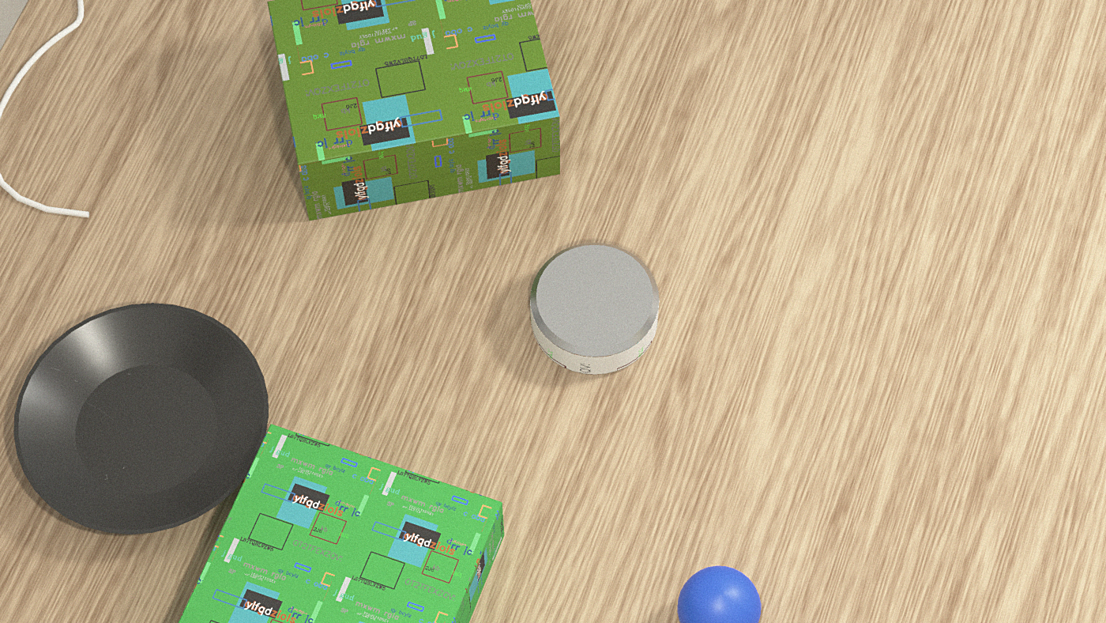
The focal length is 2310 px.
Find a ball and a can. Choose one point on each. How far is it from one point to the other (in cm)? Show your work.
Ball: at (719, 598), depth ≈ 140.1 cm
Can: at (594, 308), depth ≈ 151.2 cm
Gap in the image plane ≈ 19.1 cm
Depth gap = 151.2 − 140.1 = 11.1 cm
Distance = √(gap in the image plane² + depth gap²) = √(19.1² + 11.1²) = 22.1 cm
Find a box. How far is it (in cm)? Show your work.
Pixel: (413, 99)
Opposite edges: (287, 111), (545, 63)
Span in the image = √((545 − 287)² + (111 − 63)²) = 262 px
Physical span ≈ 17.6 cm
Depth = focal length × physical span ÷ span in the image = 2310 × 17.6 ÷ 262 = 155.2 cm
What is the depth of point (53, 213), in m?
1.59
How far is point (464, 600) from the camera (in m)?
1.41
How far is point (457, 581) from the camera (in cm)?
140.3
